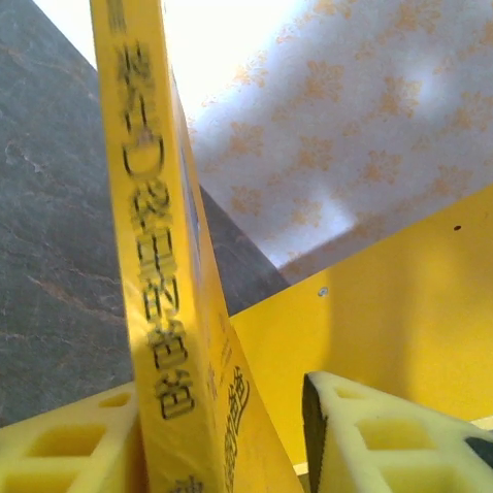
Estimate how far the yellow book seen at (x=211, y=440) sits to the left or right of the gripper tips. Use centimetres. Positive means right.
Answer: -0.4
